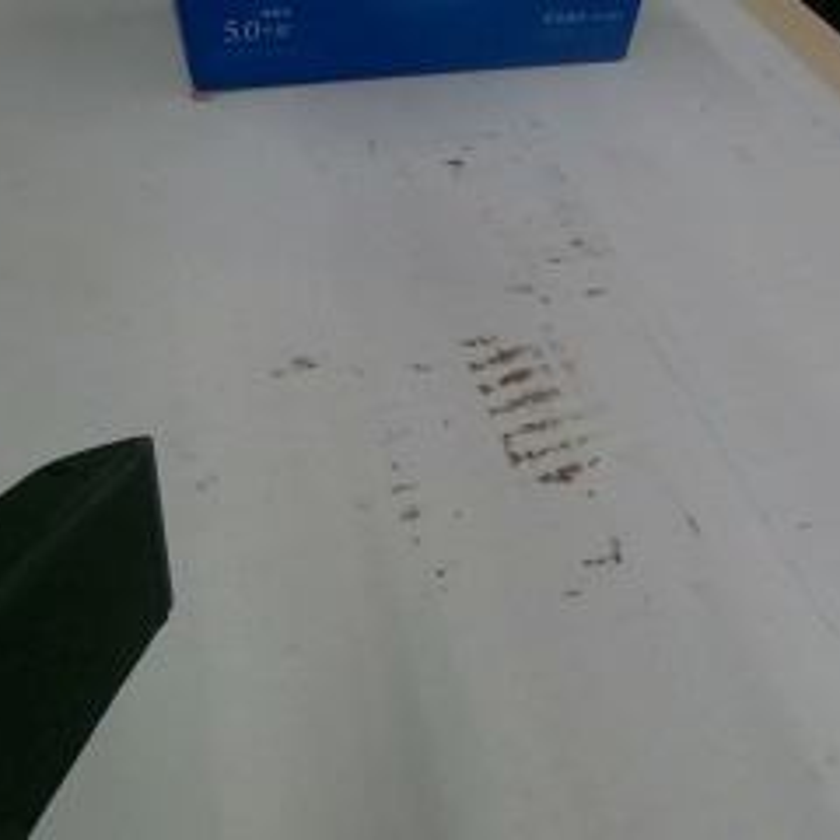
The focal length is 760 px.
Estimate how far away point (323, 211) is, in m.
0.34
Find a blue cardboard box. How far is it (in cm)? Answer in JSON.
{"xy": [257, 43], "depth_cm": 37.3}
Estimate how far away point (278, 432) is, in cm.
26.4
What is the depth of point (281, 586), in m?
0.23
